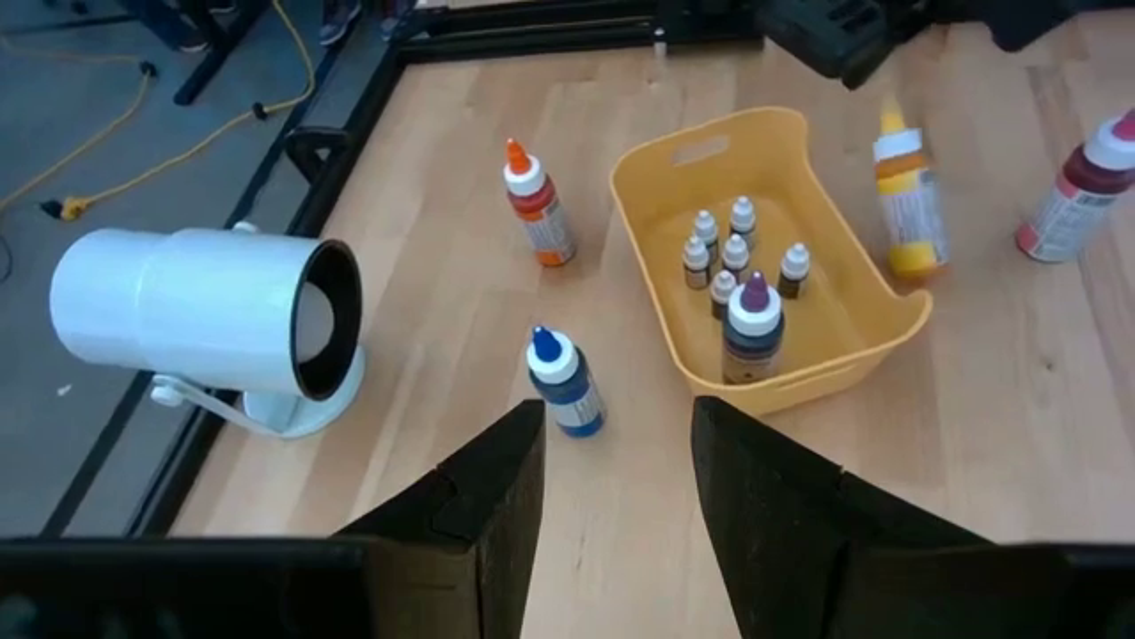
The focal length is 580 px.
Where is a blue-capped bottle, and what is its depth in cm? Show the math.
Pixel: (566, 384)
Edge pixels: (537, 390), (589, 372)
Apparent size = √((589 − 537)² + (390 − 372)²) = 55 px
Physical size ≈ 3.2 cm
Depth = focal length × physical size / apparent size = 580 × 3.2 / 55 = 33.7 cm
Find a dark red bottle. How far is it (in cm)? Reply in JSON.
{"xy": [1082, 196], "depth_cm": 34.0}
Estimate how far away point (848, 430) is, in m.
0.359
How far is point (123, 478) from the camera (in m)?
1.556
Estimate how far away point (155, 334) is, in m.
0.335
